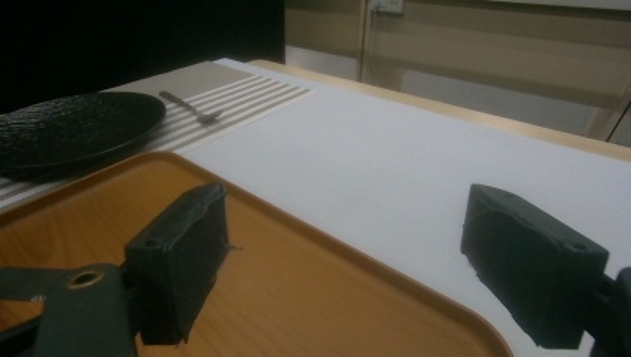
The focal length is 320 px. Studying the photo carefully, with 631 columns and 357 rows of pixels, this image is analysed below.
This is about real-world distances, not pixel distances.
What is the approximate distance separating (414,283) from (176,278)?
18.2cm

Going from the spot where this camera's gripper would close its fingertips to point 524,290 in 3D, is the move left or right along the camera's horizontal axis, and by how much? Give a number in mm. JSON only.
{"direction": "right", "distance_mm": 41}

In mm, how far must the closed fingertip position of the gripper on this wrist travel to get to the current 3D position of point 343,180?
219

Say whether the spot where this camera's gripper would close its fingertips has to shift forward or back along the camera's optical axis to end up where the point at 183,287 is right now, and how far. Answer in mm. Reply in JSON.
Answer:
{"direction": "back", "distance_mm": 44}

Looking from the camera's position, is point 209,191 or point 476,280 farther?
point 476,280

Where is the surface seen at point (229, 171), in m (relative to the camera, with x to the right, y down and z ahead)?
(-0.089, -0.008, 0.343)

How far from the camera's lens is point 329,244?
248 mm

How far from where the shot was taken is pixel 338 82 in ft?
1.917

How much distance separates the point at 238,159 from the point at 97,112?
9.04 inches

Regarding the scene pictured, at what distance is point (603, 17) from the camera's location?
111.0 centimetres

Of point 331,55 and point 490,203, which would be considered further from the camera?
point 331,55

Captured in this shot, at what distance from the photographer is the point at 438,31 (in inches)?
53.74

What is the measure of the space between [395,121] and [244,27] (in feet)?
2.576

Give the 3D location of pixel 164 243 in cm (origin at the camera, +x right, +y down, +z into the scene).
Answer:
(-3.0, 1.3, 6.4)

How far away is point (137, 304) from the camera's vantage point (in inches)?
2.54

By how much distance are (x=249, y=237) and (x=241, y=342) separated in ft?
0.287

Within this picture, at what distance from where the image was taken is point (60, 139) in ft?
1.255

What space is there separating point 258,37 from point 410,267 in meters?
1.046

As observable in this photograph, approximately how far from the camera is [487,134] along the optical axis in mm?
412

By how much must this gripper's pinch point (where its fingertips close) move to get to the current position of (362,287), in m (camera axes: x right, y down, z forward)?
(0.024, 0.067, 0.110)

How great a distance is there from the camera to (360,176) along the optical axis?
1.104ft

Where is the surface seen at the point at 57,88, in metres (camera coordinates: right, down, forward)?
(-0.536, -0.190, 0.669)

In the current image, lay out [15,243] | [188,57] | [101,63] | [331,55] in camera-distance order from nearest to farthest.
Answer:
[15,243], [101,63], [188,57], [331,55]

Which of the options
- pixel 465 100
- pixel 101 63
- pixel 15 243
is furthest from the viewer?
pixel 465 100

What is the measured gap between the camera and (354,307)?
0.692 ft

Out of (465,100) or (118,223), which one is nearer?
(118,223)

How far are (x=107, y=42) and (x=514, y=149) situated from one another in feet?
2.686
